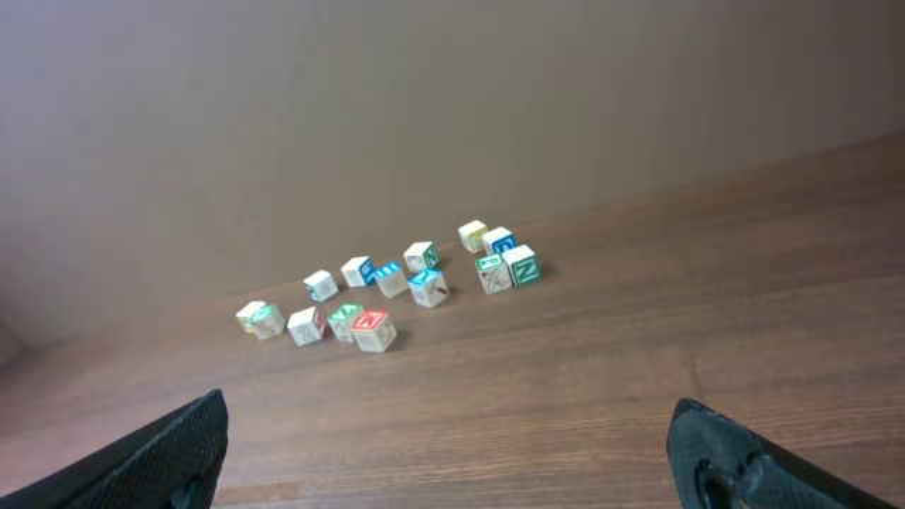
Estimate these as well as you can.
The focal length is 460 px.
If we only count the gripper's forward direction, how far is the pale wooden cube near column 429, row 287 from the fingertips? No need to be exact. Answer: 37 cm
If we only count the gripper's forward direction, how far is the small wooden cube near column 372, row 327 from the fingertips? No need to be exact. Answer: 31 cm
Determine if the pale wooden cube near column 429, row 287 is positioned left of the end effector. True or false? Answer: true
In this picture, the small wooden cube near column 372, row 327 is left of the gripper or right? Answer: left
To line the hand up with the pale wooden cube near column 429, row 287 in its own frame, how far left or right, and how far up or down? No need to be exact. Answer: 2 cm to the left, 17 cm down
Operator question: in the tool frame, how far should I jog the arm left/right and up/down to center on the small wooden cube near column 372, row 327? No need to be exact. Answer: 8 cm to the left, 18 cm down
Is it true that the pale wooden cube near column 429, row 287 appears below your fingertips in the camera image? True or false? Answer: false
